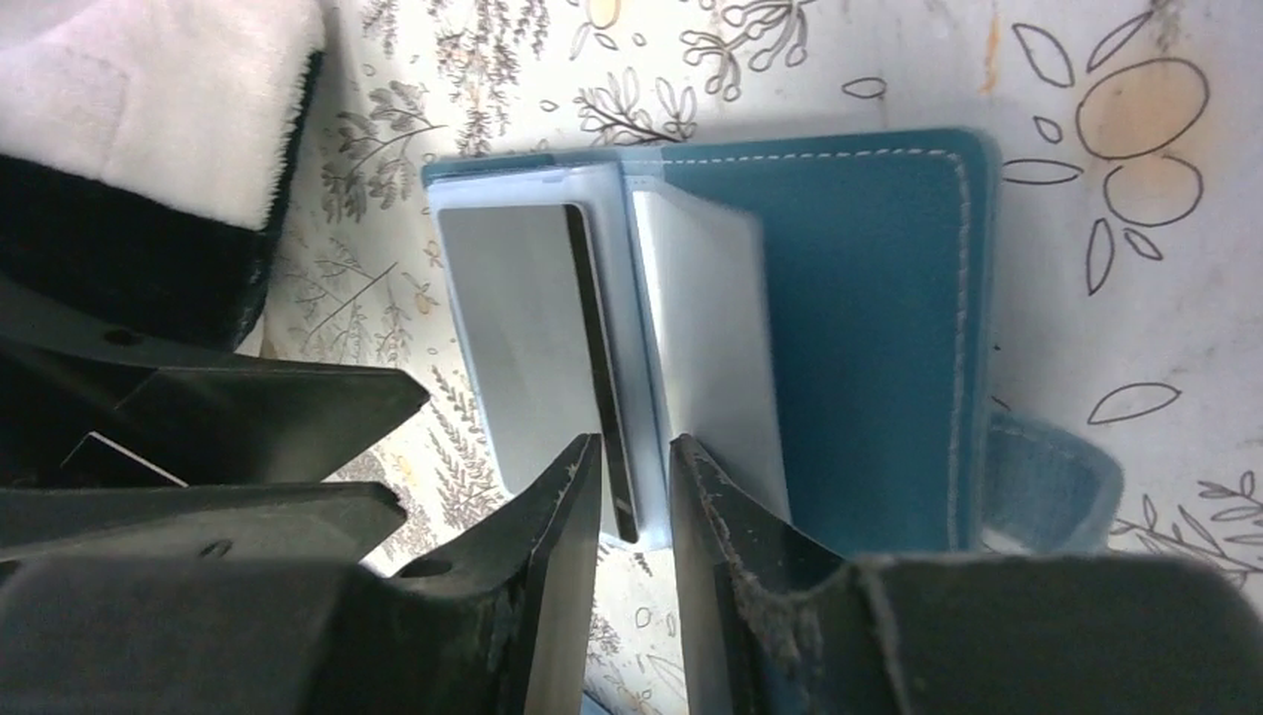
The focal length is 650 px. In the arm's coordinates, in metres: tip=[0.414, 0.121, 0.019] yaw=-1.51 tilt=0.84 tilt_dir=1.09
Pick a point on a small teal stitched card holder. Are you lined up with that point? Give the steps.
Small teal stitched card holder: pixel (870, 204)
Spot straight below the gripper: (644, 438)
Error right in the image ≈ 0.043 m
Error up in the image ≈ 0.061 m
Image right, in the arm's axes = (cos(yaw), sin(yaw)) = (cos(-1.51), sin(-1.51)) = (0.061, -0.998)
Image up, in the arm's axes = (-sin(yaw), cos(yaw)) = (0.998, 0.061)
Move = error right × image right + error up × image up = 0.043 × (0.061, -0.998) + 0.061 × (0.998, 0.061) = (0.064, -0.039) m
Target = tip + move = (0.414, 0.121) + (0.064, -0.039) = (0.478, 0.082) m
Distance to move = √(0.064² + (-0.039)²) = 0.075 m
Lined up (within 0.02 m)? 0.075 ≥ 0.02, so no
